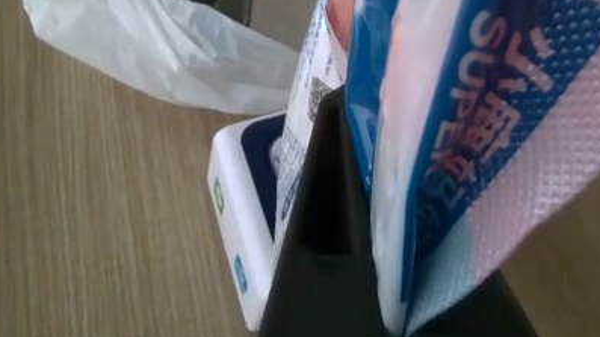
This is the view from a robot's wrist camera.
**From where the camera stands, is the surface at (x=470, y=150) or the surface at (x=537, y=268) closer?**
the surface at (x=470, y=150)

**What's the camera depth reading for the surface at (x=479, y=115)?**
6.0 centimeters

**From where this photo was taken, how far away is the surface at (x=386, y=157)?**
7.0 centimeters

**Please tell me the depth of the surface at (x=380, y=244) as seen from the camera.**
7.3 centimeters

**What depth would a depth sensor at the camera report for the surface at (x=505, y=142)?**
6.0 centimeters

**How far do you reckon the surface at (x=470, y=150) is from the surface at (x=479, y=115)?**
0.5 centimeters

**Give the depth of the surface at (x=478, y=127) relative to the camera.**
6.1 centimeters

